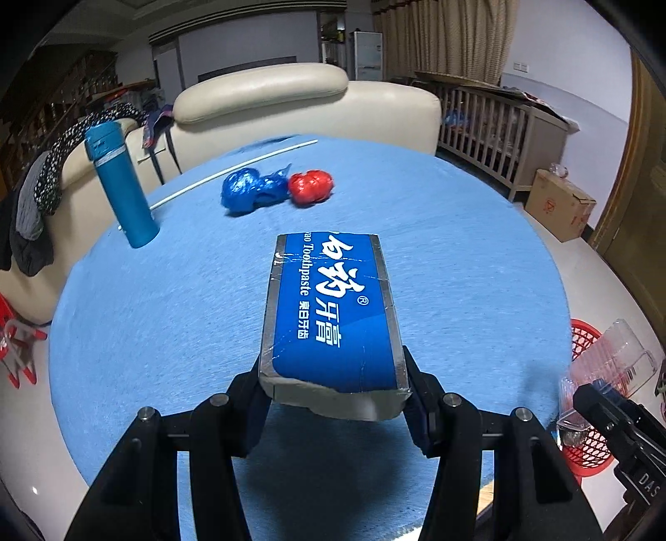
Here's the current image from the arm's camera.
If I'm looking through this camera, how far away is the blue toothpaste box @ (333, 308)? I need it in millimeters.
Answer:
104 mm
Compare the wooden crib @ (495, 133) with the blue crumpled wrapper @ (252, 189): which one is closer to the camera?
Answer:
the blue crumpled wrapper
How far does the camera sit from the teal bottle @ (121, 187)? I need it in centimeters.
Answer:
27.4 cm
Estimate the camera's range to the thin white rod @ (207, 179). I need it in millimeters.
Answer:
510 mm
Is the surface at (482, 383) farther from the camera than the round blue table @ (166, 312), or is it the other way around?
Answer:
the round blue table @ (166, 312)
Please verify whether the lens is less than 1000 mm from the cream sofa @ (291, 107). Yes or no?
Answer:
yes
